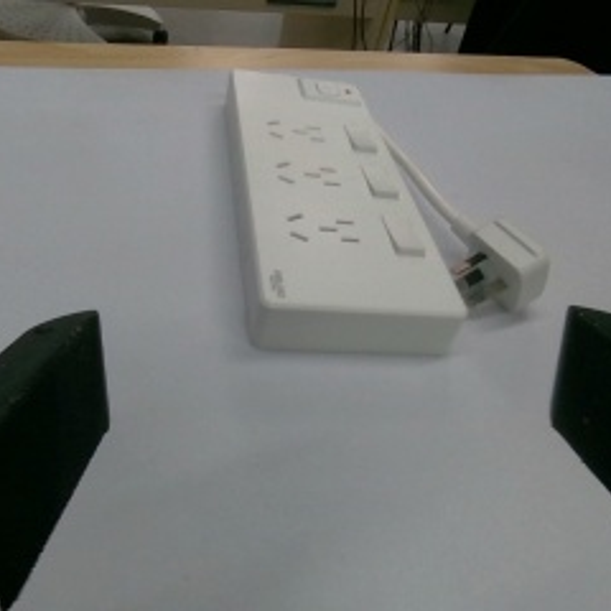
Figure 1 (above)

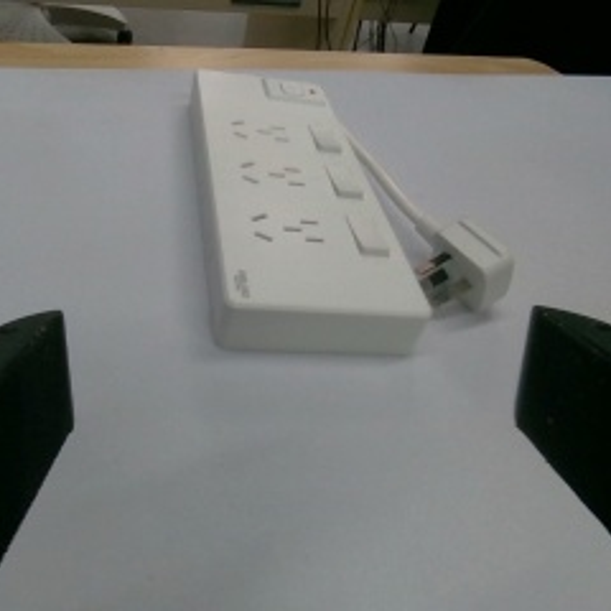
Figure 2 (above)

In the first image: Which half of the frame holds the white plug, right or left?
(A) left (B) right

(B) right

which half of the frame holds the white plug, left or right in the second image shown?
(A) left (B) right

(B) right

